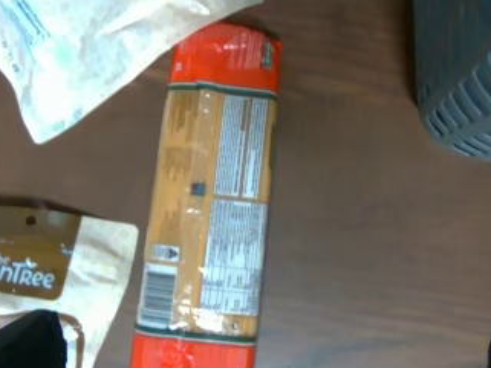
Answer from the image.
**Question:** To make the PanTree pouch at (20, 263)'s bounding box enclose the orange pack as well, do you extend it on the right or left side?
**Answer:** Right

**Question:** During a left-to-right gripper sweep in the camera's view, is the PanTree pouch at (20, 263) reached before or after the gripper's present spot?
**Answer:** Before

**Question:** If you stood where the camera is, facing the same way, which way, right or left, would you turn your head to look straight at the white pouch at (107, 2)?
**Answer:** Left

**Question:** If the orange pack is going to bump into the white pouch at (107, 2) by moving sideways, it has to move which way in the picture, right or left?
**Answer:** Left

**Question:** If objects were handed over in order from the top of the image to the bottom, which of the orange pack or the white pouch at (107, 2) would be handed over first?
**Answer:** The white pouch

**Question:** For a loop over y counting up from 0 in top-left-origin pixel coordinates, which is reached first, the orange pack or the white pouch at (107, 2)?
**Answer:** The white pouch

